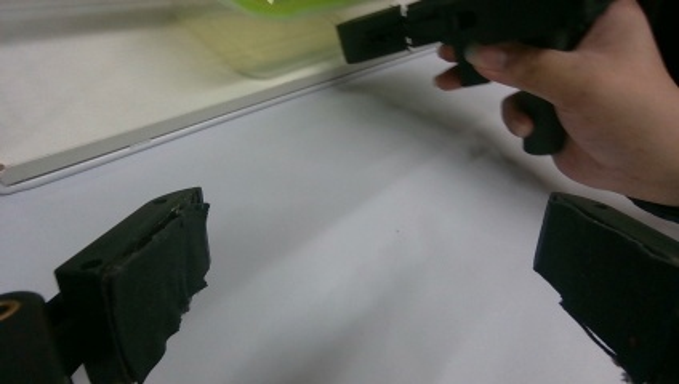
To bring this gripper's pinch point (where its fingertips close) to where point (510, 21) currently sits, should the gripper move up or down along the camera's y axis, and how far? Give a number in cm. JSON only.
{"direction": "up", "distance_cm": 8.6}

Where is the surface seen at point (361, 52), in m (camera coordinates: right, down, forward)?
(0.013, -0.086, 0.213)

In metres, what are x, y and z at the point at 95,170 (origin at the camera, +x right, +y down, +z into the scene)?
(-0.111, -0.010, 0.157)

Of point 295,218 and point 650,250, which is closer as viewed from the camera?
point 650,250

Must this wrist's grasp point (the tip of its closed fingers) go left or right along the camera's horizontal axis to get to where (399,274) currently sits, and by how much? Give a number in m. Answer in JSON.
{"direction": "right", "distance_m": 0.020}

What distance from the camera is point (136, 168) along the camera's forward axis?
163 millimetres

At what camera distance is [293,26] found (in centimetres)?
25.8

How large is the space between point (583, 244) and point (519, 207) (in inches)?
6.47

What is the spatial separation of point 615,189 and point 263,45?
233 mm

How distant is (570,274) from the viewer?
0.081m

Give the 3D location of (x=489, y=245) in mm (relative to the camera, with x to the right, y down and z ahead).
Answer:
(86, 31, 200)

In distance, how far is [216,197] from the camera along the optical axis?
0.167m

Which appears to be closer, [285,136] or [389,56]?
[285,136]

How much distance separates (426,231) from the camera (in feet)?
0.632

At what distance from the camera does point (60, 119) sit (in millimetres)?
150

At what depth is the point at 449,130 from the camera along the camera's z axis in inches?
10.21

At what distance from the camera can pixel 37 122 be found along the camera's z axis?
146 mm

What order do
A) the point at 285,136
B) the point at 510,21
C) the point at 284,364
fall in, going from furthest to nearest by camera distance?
1. the point at 285,136
2. the point at 510,21
3. the point at 284,364

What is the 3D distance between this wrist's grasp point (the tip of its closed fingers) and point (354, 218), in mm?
70

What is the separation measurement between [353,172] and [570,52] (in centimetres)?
12.6

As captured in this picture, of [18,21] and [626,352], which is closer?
[626,352]

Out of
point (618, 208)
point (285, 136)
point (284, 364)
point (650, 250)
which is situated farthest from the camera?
point (618, 208)

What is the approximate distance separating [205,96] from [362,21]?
0.328ft

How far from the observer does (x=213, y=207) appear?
0.163 m

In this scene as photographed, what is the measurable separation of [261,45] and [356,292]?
172 mm

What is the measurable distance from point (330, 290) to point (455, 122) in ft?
0.583

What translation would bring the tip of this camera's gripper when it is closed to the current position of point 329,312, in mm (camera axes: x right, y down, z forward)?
(-14, 44, 35)
